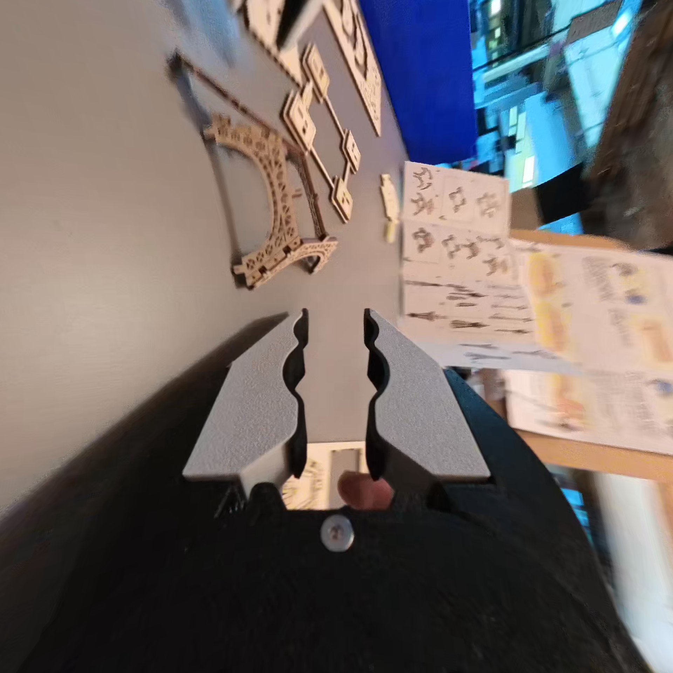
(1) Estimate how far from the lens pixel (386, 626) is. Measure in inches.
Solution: That's 1.6 inches.
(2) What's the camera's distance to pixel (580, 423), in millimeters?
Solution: That's 319 millimeters.
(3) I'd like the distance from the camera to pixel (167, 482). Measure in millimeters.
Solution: About 61 millimeters.
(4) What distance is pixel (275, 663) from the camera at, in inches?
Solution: Its depth is about 1.5 inches.
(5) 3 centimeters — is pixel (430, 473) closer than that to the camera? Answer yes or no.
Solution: No
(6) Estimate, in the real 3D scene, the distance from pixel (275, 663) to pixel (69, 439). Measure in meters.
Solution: Just about 0.072 meters.
